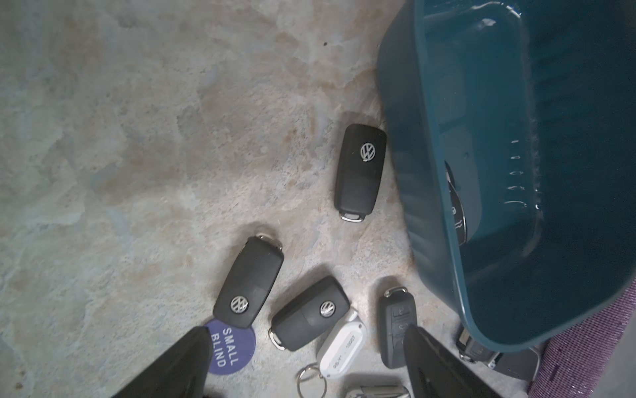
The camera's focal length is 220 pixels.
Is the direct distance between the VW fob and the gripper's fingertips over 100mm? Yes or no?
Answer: no
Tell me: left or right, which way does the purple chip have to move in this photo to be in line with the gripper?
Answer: right
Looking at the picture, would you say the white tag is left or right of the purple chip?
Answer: right
